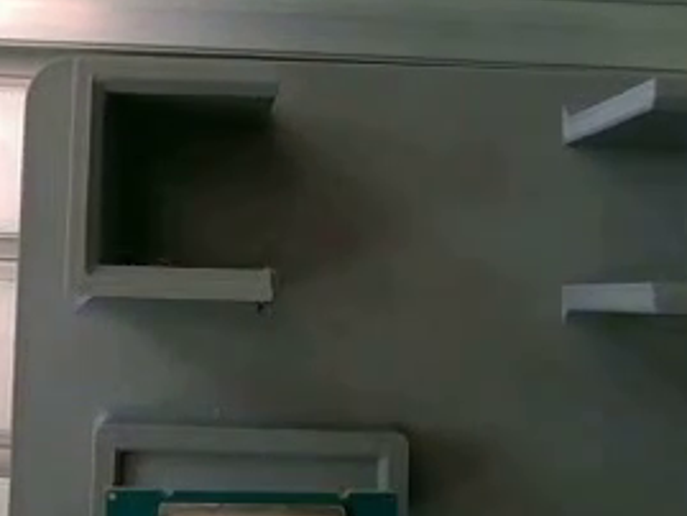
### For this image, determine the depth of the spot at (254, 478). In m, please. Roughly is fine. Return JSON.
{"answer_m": 0.19}

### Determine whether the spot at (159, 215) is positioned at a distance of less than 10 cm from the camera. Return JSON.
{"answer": false}

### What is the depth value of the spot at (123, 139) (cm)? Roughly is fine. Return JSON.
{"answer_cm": 19}

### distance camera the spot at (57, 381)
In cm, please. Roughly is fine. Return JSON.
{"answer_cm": 19}

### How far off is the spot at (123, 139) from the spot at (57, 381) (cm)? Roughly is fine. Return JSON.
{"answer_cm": 5}

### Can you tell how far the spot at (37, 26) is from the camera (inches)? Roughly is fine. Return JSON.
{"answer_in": 8}

